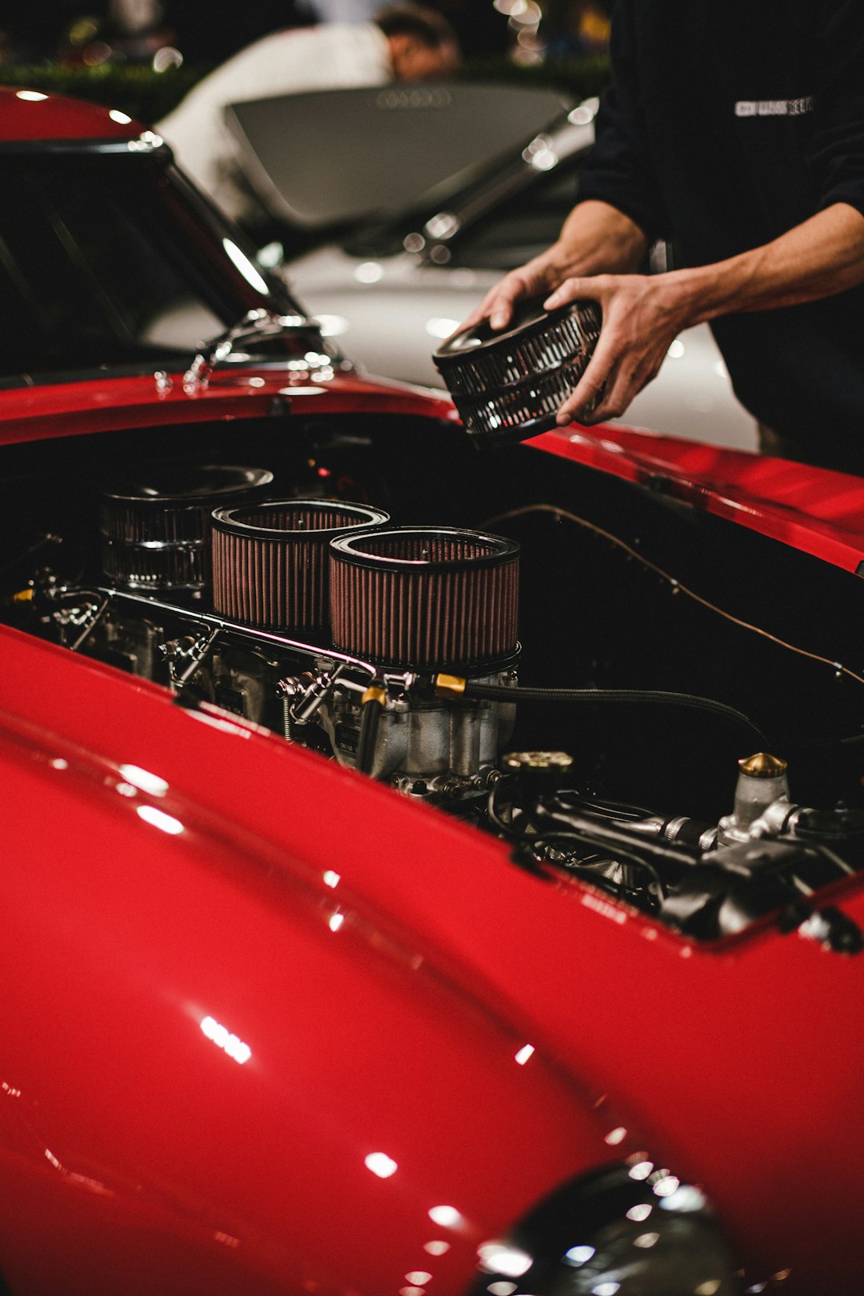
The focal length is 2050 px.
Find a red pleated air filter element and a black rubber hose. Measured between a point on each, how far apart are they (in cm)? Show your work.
Red pleated air filter element: pixel (425, 598), depth ~ 151.8 cm
Black rubber hose: pixel (615, 698), depth ~ 151.4 cm
Offset in the image plane ~ 15.9 cm
Depth offset = 151.8 - 151.4 = 0.4 cm
Total distance = sqrt(offset in the image plane**2 + depth offset**2) = sqrt(15.9**2 + 0.4**2) = 15.9 cm
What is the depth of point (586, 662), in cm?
179.7
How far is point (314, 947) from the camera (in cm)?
129.6
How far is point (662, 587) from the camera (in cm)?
177.4
